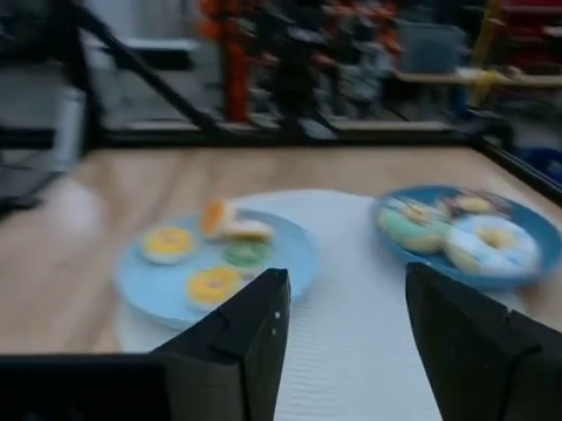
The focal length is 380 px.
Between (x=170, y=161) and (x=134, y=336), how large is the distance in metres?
0.404

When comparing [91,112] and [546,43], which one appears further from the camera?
[546,43]

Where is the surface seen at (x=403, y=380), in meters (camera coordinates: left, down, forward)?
(-0.085, 0.119, 0.256)

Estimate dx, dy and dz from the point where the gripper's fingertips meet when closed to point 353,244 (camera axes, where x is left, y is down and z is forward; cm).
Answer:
(-6.1, 1.9, 30.8)

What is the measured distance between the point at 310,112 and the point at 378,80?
5.643 ft

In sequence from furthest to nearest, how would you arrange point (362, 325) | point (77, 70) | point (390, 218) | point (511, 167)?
point (77, 70) → point (511, 167) → point (390, 218) → point (362, 325)

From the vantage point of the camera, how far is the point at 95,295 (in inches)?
13.90

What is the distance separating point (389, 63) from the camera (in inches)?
86.92

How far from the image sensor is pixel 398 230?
374 mm

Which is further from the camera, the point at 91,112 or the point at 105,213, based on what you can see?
the point at 91,112

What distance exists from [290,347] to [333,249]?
0.143m

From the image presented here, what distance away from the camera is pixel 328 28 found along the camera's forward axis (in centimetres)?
52.5

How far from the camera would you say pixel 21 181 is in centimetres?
58.4

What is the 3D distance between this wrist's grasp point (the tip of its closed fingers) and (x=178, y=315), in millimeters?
230

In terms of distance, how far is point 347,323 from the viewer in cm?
30.8

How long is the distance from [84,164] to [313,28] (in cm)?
43.2

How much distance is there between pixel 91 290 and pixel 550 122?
429.0cm

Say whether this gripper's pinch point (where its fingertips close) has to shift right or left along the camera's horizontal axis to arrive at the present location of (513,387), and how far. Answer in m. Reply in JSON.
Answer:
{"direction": "right", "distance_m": 0.017}

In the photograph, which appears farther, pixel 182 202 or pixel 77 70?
pixel 77 70

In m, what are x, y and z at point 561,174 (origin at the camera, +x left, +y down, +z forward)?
(-1.849, -0.236, 2.337)

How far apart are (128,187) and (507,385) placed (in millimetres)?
573

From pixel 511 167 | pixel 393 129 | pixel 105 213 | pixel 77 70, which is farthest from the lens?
pixel 393 129

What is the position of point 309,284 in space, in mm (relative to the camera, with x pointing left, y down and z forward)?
(-27, 68, 346)

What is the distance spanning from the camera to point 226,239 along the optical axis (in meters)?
0.404

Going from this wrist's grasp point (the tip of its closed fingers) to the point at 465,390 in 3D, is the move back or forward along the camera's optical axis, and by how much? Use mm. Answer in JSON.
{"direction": "back", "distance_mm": 37}

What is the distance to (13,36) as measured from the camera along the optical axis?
0.707 m

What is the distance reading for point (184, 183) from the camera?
580 millimetres
